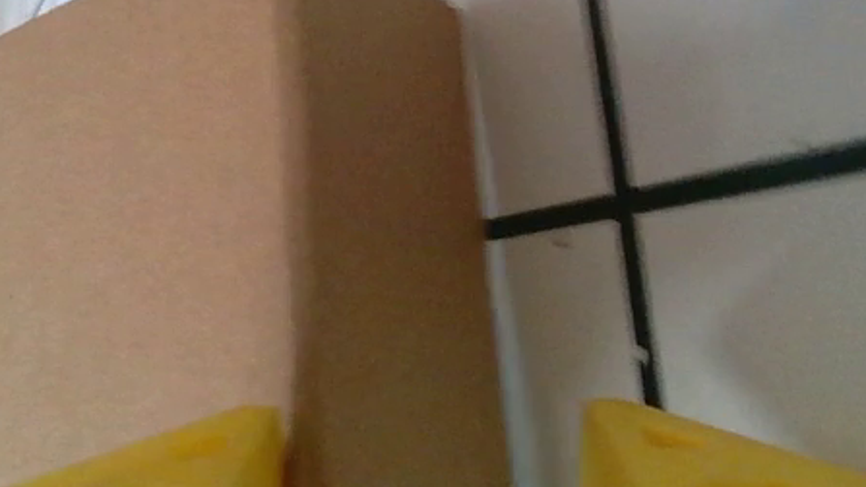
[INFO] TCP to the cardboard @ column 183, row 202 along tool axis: 3 centimetres
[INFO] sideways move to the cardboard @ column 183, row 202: Left by 4 centimetres
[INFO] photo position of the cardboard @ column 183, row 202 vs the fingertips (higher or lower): Higher
